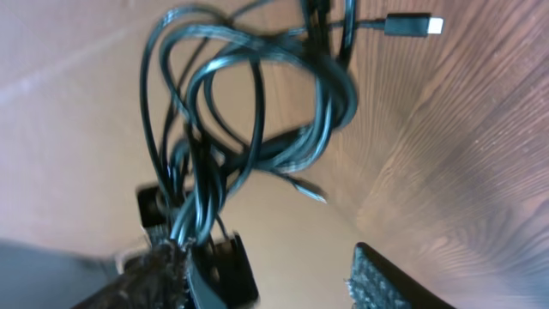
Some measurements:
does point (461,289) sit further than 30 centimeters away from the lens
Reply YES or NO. YES
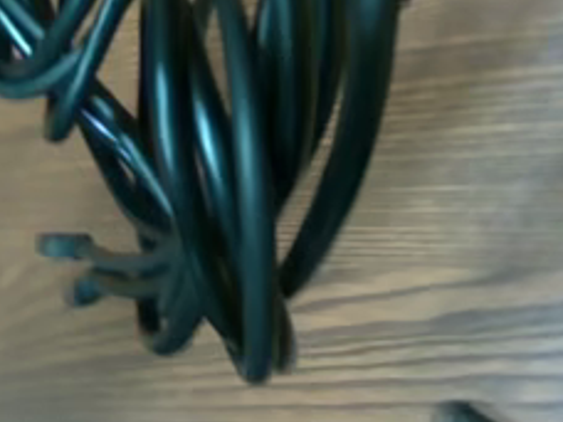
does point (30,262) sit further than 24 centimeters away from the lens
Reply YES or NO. YES
